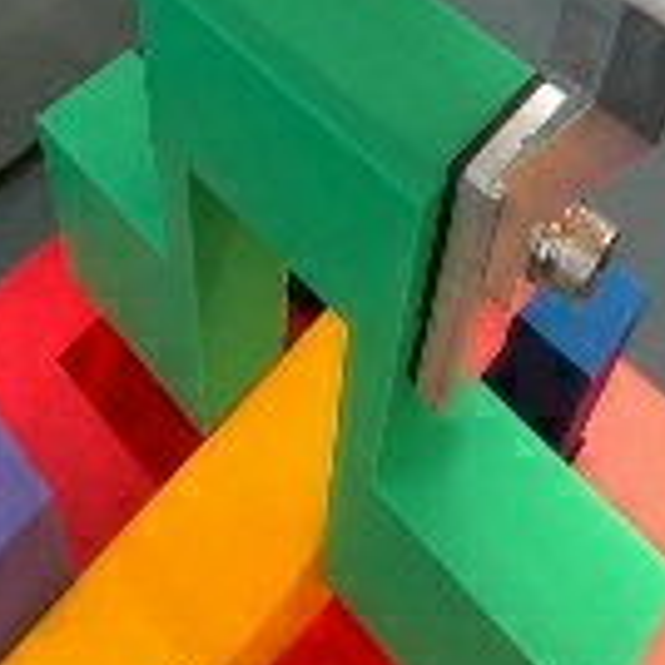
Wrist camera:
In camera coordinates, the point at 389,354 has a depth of 13.2 centimeters.
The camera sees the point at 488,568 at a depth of 15.0 centimeters.
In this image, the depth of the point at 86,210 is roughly 20.3 centimeters.
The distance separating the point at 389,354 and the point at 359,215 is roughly 2.0 centimeters.
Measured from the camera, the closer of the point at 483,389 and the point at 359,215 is the point at 359,215.
